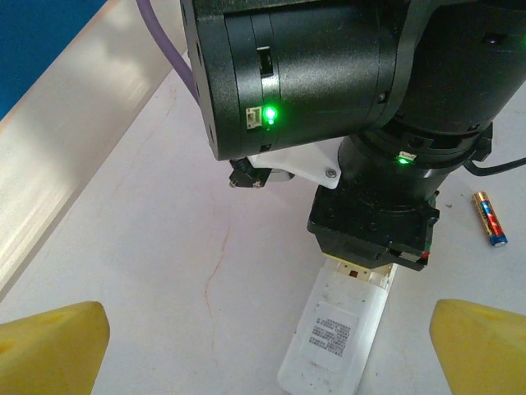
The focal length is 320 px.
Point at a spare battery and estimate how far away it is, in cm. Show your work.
Pixel: (489, 218)
Edge pixels: (476, 193), (500, 245)
Apparent span = √((500 − 476)² + (245 − 193)²) = 57 px
Actual span ≈ 4.2 cm
Depth = focal length × actual span ÷ apparent span = 320 × 4.2 ÷ 57 = 23.6 cm
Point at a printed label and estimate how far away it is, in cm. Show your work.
Pixel: (329, 333)
Edge pixels: (318, 364), (339, 308)
Apparent span = √((339 − 318)² + (364 − 308)²) = 60 px
Actual span ≈ 4.7 cm
Depth = focal length × actual span ÷ apparent span = 320 × 4.7 ÷ 60 = 25.1 cm
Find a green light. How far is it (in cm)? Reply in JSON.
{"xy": [269, 115], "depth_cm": 9.2}
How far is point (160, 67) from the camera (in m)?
0.565
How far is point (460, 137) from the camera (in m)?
0.129
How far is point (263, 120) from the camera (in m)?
0.093
